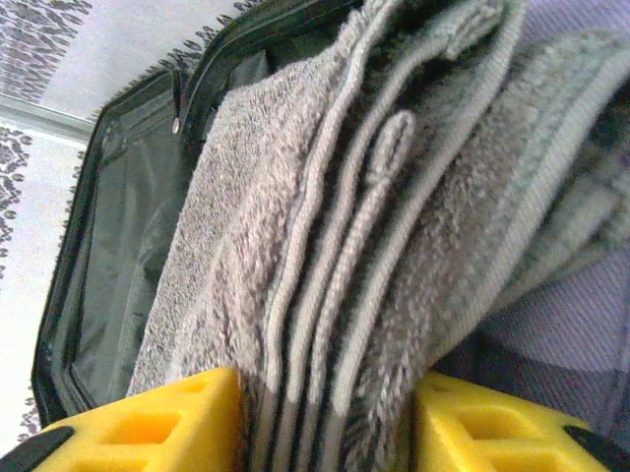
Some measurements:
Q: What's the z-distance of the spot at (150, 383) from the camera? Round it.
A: Somewhere near 7 inches.
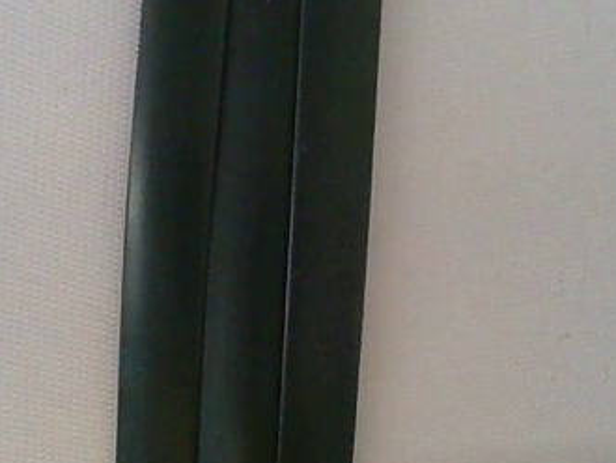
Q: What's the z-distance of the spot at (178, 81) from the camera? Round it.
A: Somewhere near 4 inches.
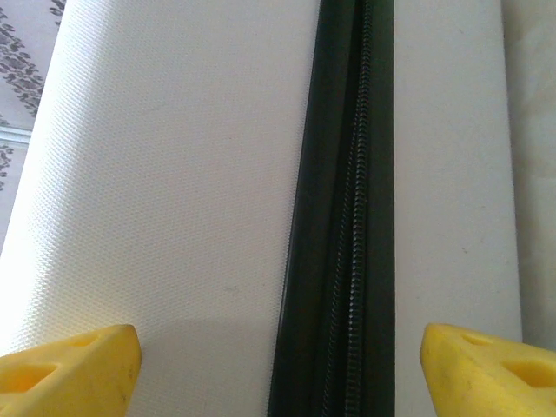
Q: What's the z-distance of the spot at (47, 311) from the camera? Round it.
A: Somewhere near 4 inches.
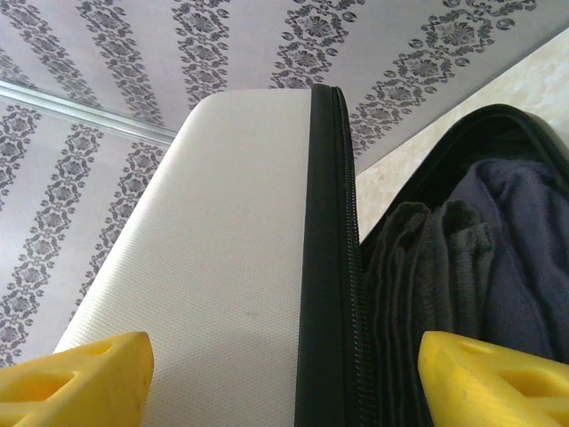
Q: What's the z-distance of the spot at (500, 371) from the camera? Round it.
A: Somewhere near 3 inches.
